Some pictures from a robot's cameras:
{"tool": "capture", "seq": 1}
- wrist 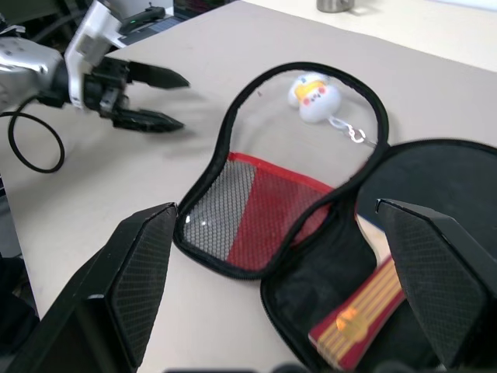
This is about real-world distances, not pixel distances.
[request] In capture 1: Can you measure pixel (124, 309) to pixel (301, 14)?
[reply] 697 mm
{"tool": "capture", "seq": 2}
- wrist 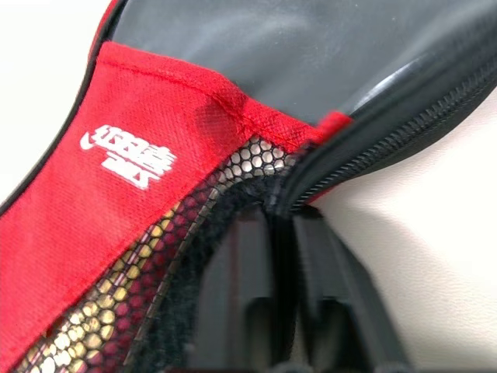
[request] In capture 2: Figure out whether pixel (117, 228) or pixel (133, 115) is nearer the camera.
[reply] pixel (117, 228)
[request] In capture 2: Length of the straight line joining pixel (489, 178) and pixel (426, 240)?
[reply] 28 mm
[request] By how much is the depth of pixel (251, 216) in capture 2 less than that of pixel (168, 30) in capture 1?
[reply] 562 mm
